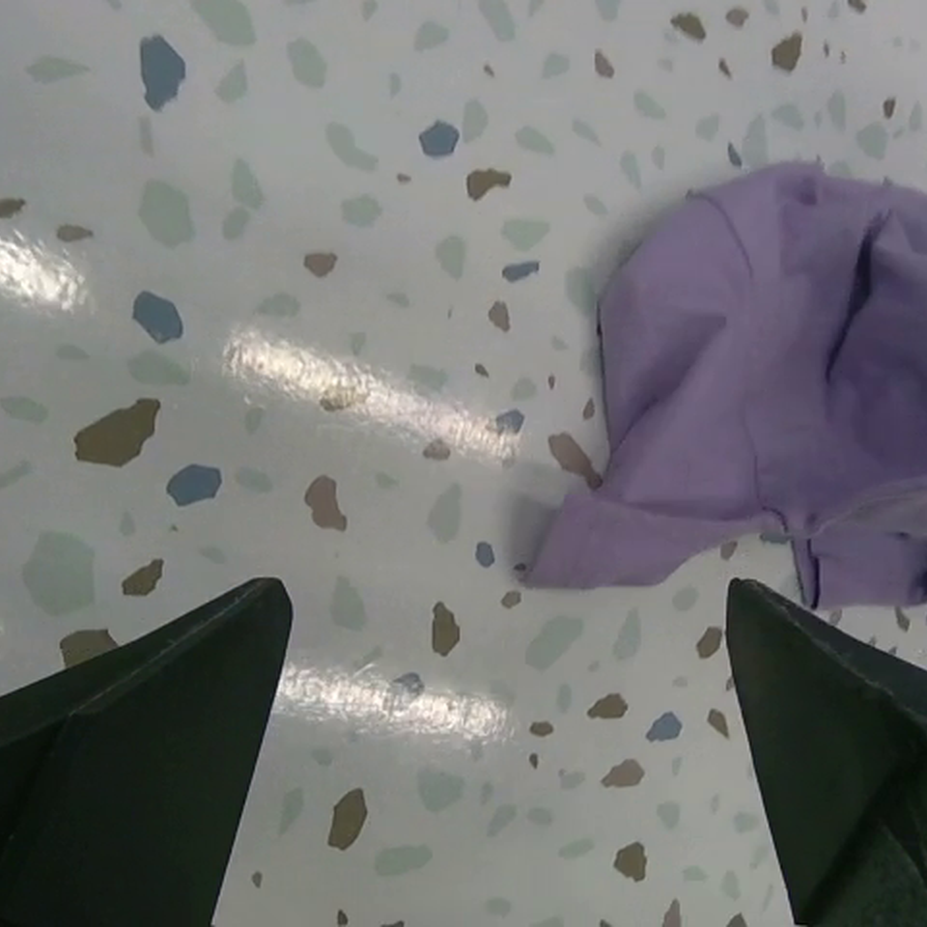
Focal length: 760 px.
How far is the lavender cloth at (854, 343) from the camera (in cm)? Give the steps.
Physical size ≈ 19.7 cm
Opposite edges: (836, 605), (866, 185)
Apparent size = √((866 − 836)² + (605 − 185)²) = 421 px
Distance from the camera = focal length × physical size / apparent size = 760 × 19.7 / 421 = 35.6 cm
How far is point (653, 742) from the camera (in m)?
0.319
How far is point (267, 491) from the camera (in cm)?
24.1
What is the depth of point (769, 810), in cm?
12.0
